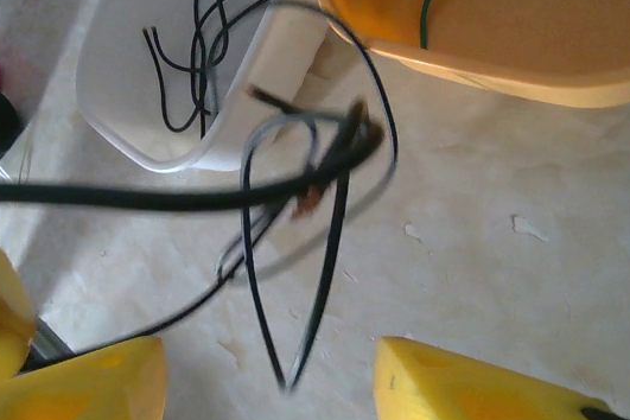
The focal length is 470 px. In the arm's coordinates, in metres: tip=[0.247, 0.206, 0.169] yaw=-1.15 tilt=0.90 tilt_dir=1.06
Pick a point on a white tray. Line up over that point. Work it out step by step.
White tray: pixel (113, 50)
Spot straight below the gripper: (473, 320)
Error right in the picture ≈ -0.216 m
Error up in the picture ≈ 0.188 m
Picture right, in the arm's axes = (cos(yaw), sin(yaw)) = (cos(-1.15), sin(-1.15)) = (0.408, -0.913)
Picture up, in the arm's axes = (-sin(yaw), cos(yaw)) = (0.913, 0.408)
Move = error right · picture right + error up · picture up = -0.216 · (0.408, -0.913) + 0.188 · (0.913, 0.408) = (0.084, 0.274) m
Target = tip + move = (0.247, 0.206) + (0.084, 0.274) = (0.331, 0.480) m
Length of the move = √(0.084² + 0.274²) = 0.287 m
Already lined up (within 0.02 m)? 0.287 ≥ 0.02, so no
